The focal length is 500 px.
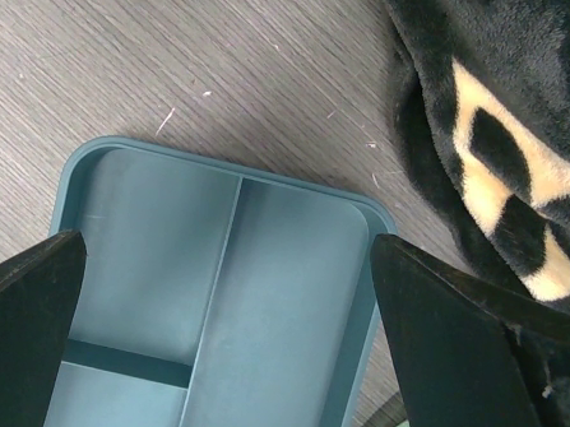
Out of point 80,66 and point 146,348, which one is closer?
point 80,66

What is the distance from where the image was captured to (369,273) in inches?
10.24

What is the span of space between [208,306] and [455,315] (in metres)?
0.174

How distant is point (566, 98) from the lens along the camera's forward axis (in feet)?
0.588

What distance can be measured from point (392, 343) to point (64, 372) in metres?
0.184

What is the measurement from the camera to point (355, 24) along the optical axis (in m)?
0.247

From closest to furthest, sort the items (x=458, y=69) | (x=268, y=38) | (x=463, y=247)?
(x=458, y=69) → (x=268, y=38) → (x=463, y=247)

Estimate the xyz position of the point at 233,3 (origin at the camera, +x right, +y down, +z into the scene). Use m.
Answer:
(-0.025, -0.103, 0.238)

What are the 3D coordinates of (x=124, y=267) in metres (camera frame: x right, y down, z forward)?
(-0.081, 0.027, 0.247)

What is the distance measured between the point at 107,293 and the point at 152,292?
0.074 ft

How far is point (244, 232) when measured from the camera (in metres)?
0.254

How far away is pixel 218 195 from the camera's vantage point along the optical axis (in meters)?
0.249

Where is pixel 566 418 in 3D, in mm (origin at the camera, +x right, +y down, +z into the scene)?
(36, 26, 69)

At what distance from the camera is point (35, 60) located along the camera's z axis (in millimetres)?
228

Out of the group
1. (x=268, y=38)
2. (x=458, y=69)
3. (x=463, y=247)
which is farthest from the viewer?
(x=463, y=247)

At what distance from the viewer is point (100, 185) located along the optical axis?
0.240m

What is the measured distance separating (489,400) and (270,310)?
0.587 feet

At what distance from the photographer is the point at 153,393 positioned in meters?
0.257

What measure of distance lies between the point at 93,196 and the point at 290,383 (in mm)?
140

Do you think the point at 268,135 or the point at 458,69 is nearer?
the point at 458,69

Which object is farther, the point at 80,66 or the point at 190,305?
the point at 190,305

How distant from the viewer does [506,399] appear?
0.083 m

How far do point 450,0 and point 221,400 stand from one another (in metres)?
0.215
